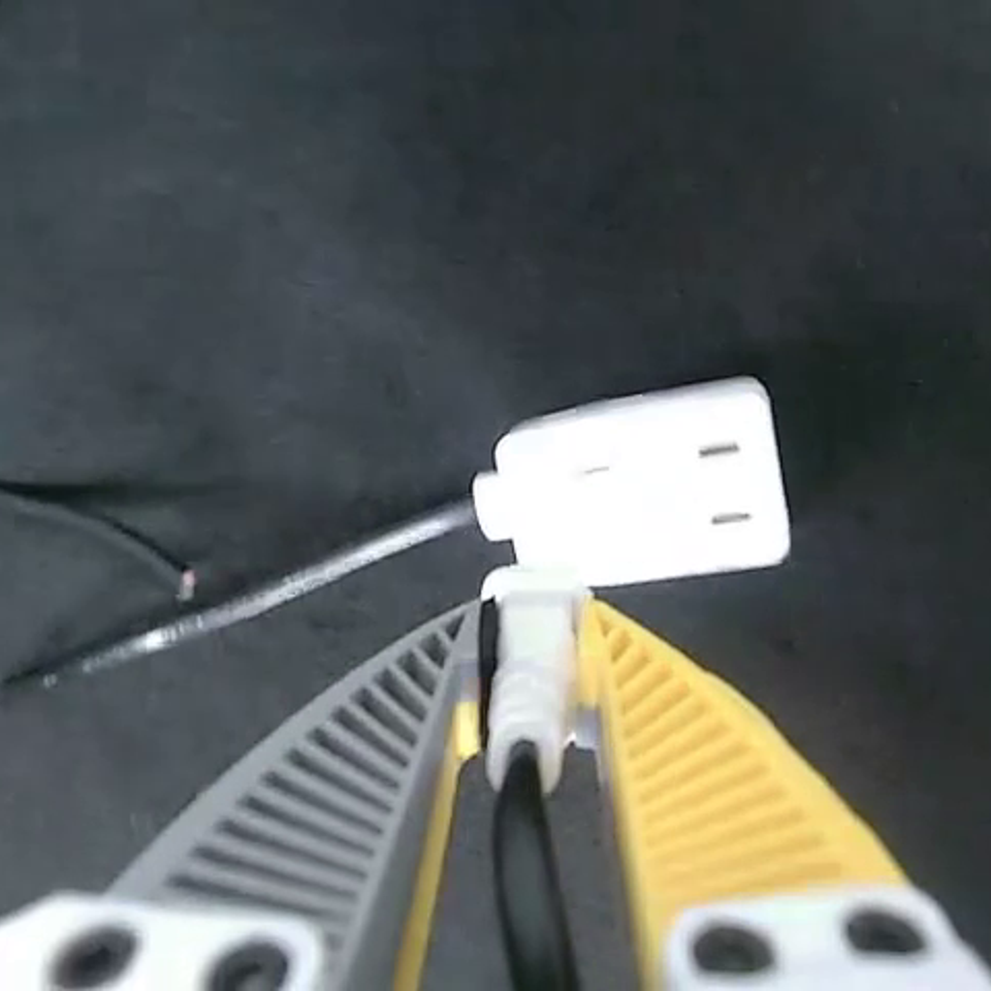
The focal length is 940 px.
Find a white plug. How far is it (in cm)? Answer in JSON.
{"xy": [651, 486], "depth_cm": 16.4}
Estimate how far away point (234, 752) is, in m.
0.21
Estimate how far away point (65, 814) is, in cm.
22.1
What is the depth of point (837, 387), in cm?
17.6
